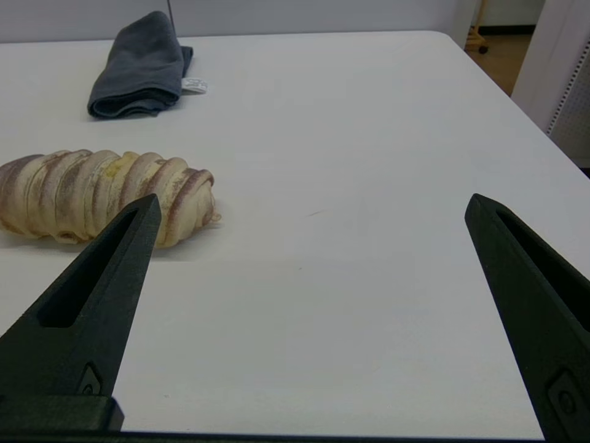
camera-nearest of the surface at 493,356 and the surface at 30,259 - The surface at 493,356.
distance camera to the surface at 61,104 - 441 millimetres.
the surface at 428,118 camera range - 427 millimetres.
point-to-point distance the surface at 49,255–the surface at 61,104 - 228 millimetres.
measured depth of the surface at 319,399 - 230 millimetres.
